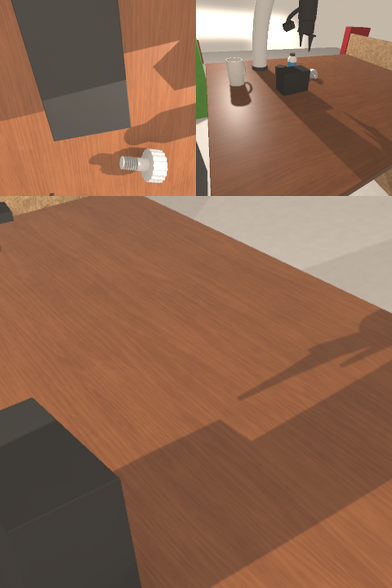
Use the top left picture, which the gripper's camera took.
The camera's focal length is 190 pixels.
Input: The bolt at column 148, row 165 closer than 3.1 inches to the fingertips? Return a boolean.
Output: False
